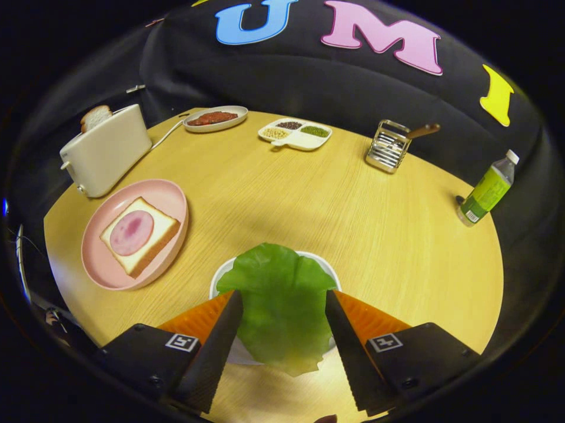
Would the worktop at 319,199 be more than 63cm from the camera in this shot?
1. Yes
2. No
2

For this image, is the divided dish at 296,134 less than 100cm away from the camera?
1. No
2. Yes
2

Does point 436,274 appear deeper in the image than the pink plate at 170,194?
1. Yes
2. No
2

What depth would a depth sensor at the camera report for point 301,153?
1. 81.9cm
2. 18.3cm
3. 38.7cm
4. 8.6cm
3

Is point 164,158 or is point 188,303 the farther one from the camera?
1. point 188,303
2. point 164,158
2

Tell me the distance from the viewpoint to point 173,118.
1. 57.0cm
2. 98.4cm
1

